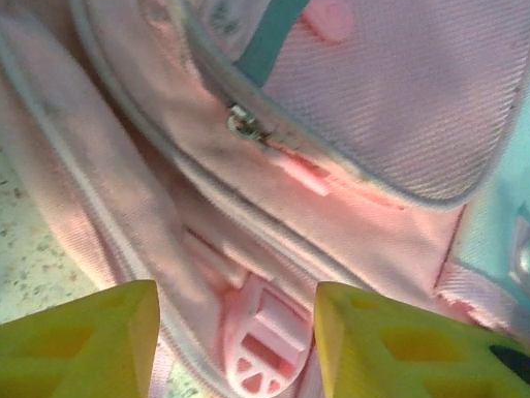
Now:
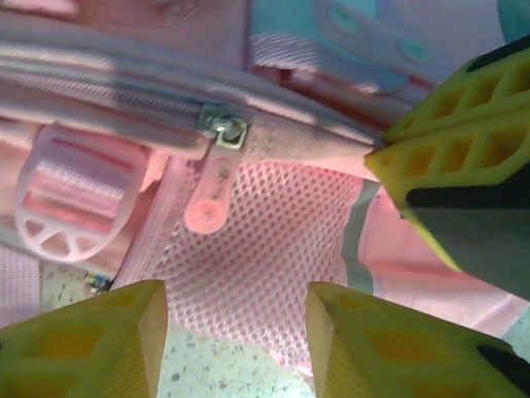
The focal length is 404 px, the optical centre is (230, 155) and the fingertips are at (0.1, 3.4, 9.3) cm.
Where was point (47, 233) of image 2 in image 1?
[251, 372]
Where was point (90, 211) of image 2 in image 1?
[281, 357]
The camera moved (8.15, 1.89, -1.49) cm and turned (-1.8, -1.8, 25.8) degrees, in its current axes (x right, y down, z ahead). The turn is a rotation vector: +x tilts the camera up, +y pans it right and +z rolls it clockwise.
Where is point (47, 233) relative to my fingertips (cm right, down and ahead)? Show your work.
In image 1: (251, 372)
Lens distortion: small
With the camera's turn undone = (251, 372) rotated by (1.8, 1.8, -25.8) degrees = (352, 324)
Shift in x = 352 - 47 = 305 px
Pixels from centre = 352 - 230 = 122 px
Depth = (focal length · move right - pixels from centre · move ahead) / shift = (404 · 8.15 - 122 · (-1.49)) / 305 = (3292.6 - (-181.78)) / 305 = 3474.38 / 305 = 11.4 cm
Right of the camera = (x - centre x) · depth / focal length = (47 - 230) · 11.4 / 404 = -5.2 cm
Down from the camera = (y - centre y) · depth / focal length = (233 - 155) · 11.4 / 404 = 2.2 cm
From the fingertips = (right, down, depth) - fingertips = (-5.2, 2.2, 11.4) - (0.1, 3.4, 9.3) = (-5.3, -1.2, 2.1) cm
Between the fingers? no
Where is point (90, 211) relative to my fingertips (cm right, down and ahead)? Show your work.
In image 1: (281, 357)
Lens distortion: small
With the camera's turn undone = (281, 357) rotated by (1.8, 1.8, -25.8) degrees = (372, 299)
Shift in x = 372 - 90 = 282 px
Pixels from centre = 372 - 230 = 142 px
Depth = (focal length · move right - pixels from centre · move ahead) / shift = (404 · 8.15 - 142 · (-1.49)) / 282 = (3292.6 - (-211.58)) / 282 = 3504.18 / 282 = 12.4 cm
Right of the camera = (x - centre x) · depth / focal length = (90 - 230) · 12.4 / 404 = -4.3 cm
Down from the camera = (y - centre y) · depth / focal length = (211 - 155) · 12.4 / 404 = 1.7 cm
From the fingertips = (right, down, depth) - fingertips = (-4.3, 1.7, 12.4) - (0.1, 3.4, 9.3) = (-4.4, -1.7, 3.1) cm
Between the fingers? no
